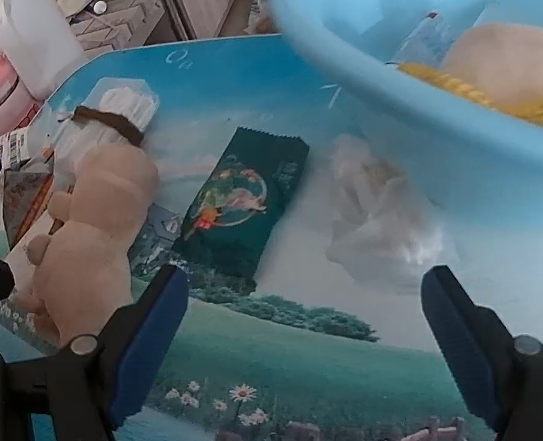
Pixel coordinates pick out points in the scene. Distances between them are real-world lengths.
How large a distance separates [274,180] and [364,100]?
3.97 inches

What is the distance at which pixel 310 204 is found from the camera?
0.616 feet

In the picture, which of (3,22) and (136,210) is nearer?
(136,210)

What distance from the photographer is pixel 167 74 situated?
285mm

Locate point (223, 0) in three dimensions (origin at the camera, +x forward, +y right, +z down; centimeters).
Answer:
(113.8, -18.3, -76.2)

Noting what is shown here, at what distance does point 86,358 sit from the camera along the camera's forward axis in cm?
7.4

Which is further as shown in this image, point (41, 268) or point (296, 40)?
point (41, 268)

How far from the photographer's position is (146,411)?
0.147 meters

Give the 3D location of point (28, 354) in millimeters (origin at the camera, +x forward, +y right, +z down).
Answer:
(171, -139, 81)

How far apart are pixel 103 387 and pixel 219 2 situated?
1293 millimetres

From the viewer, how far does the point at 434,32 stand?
7.59 inches

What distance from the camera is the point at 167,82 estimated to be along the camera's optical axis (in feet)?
0.910

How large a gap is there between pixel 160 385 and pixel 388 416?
0.098 metres

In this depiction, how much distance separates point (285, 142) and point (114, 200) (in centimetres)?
9.8

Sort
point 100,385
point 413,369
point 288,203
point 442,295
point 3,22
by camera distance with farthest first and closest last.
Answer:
1. point 3,22
2. point 288,203
3. point 413,369
4. point 442,295
5. point 100,385

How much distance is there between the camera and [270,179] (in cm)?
19.2

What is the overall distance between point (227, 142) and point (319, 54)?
5.07 inches

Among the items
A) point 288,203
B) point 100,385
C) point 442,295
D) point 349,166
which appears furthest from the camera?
point 288,203

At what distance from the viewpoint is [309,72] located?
0.246 metres

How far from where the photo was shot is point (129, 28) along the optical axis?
634 millimetres

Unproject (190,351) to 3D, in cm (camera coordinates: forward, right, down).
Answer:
(16.0, -3.7, 6.0)

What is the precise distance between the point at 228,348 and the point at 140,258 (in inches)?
2.76

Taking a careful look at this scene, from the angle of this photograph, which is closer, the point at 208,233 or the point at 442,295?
the point at 442,295
